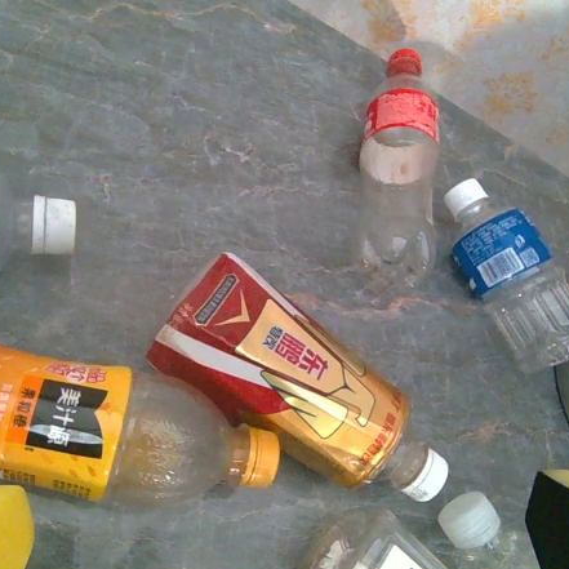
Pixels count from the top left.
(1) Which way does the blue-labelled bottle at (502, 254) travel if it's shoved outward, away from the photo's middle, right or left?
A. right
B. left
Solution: A.
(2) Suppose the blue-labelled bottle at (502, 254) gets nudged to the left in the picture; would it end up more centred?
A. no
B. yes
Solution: B.
